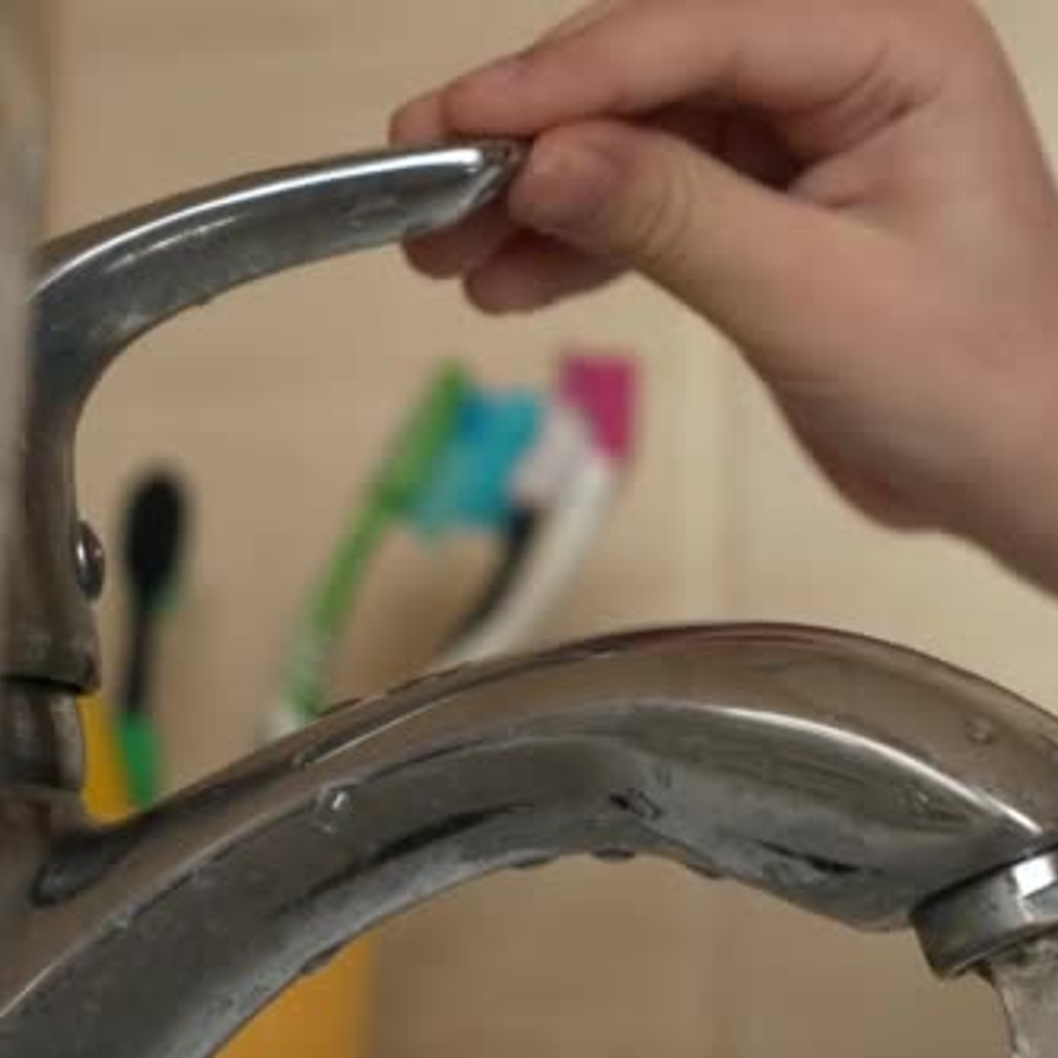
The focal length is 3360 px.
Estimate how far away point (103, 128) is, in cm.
85.1
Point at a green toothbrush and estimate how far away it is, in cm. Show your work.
Location: (363, 548)
Endpoints: (268, 738), (455, 363)
Span in the image = sqrt((455 - 268)^2 + (738 - 363)^2) = 419 px
Physical span: about 9.6 cm
Distance = focal length * physical span / span in the image = 3360 * 9.6 / 419 = 77.0 cm
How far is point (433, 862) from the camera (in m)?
0.486
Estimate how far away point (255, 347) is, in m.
0.824
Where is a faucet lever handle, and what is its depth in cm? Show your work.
Location: (166, 284)
Endpoints: (7, 671), (465, 144)
Span in the image = sqrt((465 - 7)^2 + (671 - 144)^2) = 698 px
Physical span: about 10.3 cm
Distance = focal length * physical span / span in the image = 3360 * 10.3 / 698 = 49.6 cm
